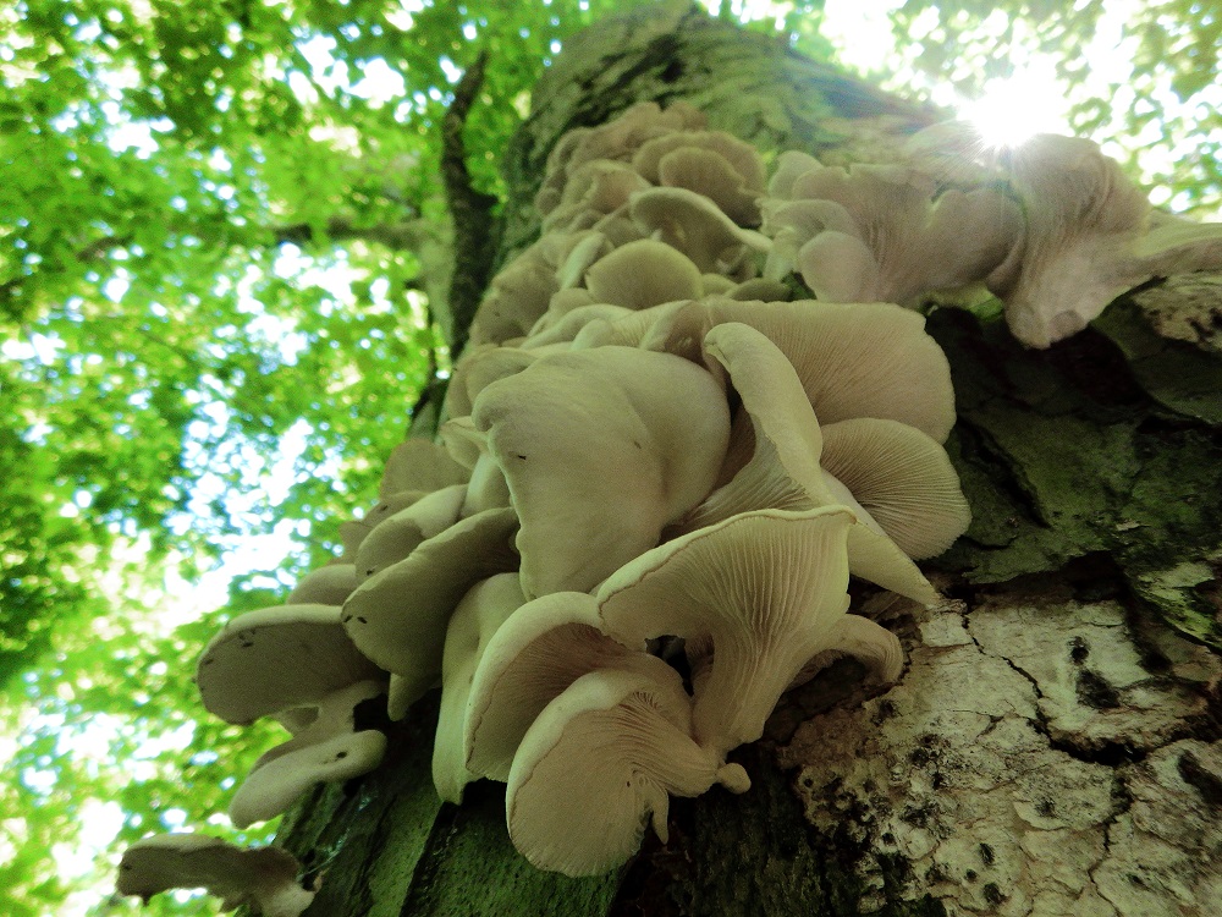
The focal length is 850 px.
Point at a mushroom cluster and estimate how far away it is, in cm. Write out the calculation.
Location: (653, 497)
Edge pixels: (524, 851), (763, 166)
Apparent span = √((763 - 524)² + (851 - 166)²) = 725 px
Real span ≈ 24.1 cm
Distance from the camera = focal length · real span / apparent span = 850 · 24.1 / 725 = 28.3 cm
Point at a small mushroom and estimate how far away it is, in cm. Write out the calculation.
Location: (738, 609)
Edge pixels: (631, 646), (856, 523)
Apparent span = √((856 - 631)² + (646 - 523)²) = 256 px
Real span ≈ 7.4 cm
Distance from the camera = focal length · real span / apparent span = 850 · 7.4 / 256 = 24.6 cm
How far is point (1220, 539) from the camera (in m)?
0.24
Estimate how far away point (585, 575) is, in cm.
27.7
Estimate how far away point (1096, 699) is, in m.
0.23
